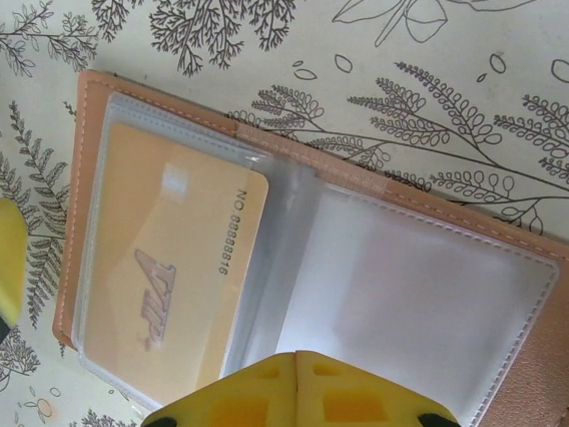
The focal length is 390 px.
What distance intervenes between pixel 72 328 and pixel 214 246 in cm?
8.3

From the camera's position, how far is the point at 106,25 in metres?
0.12

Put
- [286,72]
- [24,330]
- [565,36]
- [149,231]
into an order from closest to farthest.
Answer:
[565,36]
[286,72]
[149,231]
[24,330]

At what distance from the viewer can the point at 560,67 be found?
0.261 ft

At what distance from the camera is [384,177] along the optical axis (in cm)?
9.8

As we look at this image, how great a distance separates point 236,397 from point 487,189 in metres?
0.07

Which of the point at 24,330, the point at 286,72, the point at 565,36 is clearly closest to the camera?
the point at 565,36

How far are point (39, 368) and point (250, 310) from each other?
11.9 cm

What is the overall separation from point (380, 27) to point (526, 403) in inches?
3.84

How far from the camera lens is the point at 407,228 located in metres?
0.10

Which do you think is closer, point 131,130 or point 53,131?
point 131,130

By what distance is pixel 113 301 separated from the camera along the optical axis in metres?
0.14

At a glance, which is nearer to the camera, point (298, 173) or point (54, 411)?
point (298, 173)

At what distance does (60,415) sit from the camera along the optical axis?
0.17m

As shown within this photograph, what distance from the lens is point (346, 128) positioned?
10.0cm

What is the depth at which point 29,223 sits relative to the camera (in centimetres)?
15.7

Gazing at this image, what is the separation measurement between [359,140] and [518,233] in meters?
0.04

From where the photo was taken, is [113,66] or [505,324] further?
[113,66]

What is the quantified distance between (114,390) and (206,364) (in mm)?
56

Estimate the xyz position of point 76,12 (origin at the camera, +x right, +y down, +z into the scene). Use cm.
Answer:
(-6.8, -6.6, 12.9)

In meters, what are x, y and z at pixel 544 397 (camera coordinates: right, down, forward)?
(0.062, 0.044, 0.091)

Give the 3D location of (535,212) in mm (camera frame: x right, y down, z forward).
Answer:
(56, 0, 86)

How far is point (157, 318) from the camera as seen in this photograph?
129mm
